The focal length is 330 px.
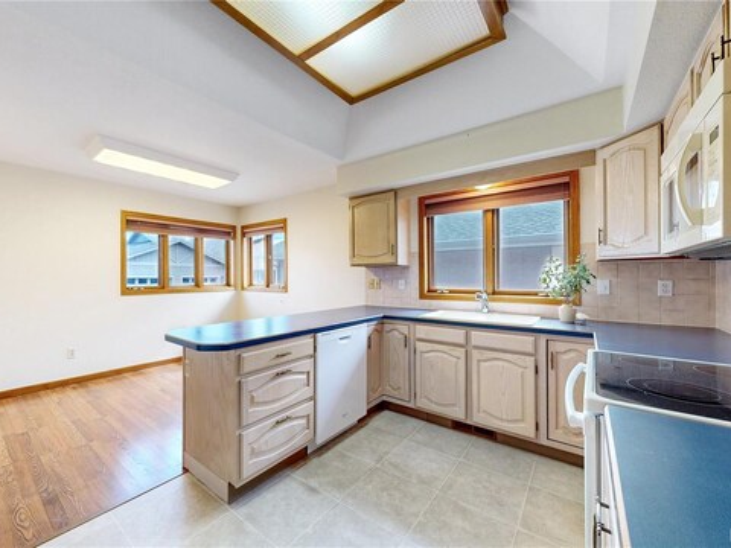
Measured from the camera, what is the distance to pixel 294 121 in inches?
94.9

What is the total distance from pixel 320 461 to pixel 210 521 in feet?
2.29

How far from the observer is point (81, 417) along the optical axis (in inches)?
99.4

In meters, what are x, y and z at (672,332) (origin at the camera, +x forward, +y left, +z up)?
(2.01, -1.70, -0.33)

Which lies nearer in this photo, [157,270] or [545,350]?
[545,350]

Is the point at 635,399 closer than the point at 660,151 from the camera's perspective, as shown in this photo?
Yes

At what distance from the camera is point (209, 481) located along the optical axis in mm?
1781

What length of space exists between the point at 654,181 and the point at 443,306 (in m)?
1.65

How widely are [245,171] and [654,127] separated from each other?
3.07 metres

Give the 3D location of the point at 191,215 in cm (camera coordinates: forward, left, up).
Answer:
(432, 237, 79)

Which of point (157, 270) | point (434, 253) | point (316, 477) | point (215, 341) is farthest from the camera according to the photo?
point (157, 270)

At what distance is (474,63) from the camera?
217 cm

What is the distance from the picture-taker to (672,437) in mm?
772

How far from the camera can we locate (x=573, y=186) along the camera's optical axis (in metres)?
2.52

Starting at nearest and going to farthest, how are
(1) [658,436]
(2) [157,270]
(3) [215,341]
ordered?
(1) [658,436]
(3) [215,341]
(2) [157,270]

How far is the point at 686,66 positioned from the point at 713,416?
1447mm

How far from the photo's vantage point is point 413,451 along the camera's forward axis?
2248 millimetres

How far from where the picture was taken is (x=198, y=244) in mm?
4500

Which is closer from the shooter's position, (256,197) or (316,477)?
(316,477)

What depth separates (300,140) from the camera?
253 cm

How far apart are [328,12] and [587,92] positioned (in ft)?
5.16

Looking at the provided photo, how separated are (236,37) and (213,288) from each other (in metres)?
3.57

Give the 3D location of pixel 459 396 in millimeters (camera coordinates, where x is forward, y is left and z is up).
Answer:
(2485, -658, -889)
